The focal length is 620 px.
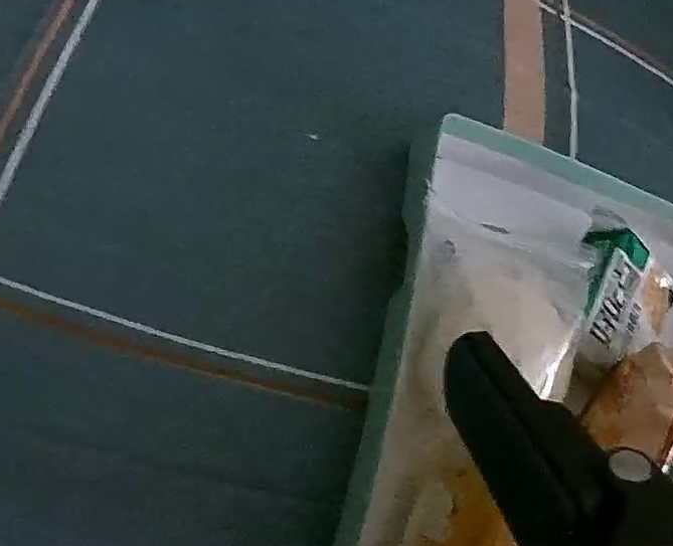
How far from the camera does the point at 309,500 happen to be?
21.3 cm

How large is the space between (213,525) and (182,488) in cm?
1.8

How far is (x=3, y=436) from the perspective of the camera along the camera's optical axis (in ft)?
0.583

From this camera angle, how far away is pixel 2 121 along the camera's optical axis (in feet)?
0.643

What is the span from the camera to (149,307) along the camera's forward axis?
205 millimetres

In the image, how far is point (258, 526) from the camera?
204 mm

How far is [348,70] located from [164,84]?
0.264ft

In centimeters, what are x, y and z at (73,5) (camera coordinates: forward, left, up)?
(21.5, 10.4, 10.7)

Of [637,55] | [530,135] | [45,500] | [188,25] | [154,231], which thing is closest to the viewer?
[45,500]

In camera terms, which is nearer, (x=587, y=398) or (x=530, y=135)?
(x=587, y=398)

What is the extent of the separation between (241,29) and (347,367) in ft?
0.469

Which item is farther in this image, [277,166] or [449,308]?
[277,166]

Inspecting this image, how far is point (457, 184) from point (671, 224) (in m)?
0.128

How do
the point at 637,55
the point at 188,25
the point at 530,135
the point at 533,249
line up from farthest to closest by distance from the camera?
the point at 637,55 > the point at 530,135 > the point at 533,249 > the point at 188,25

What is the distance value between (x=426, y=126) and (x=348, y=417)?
12.7 centimetres

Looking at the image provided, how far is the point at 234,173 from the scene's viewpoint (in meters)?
0.226

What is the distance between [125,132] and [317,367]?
0.112 m

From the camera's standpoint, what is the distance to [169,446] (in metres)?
0.198

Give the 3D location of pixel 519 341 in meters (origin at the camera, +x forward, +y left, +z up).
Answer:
(0.202, -0.062, -0.024)

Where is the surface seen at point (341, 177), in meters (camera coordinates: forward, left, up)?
(0.243, -0.002, 0.037)

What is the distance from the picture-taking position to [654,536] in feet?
0.221

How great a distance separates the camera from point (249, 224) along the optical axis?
8.84 inches

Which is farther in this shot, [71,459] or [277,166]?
[277,166]
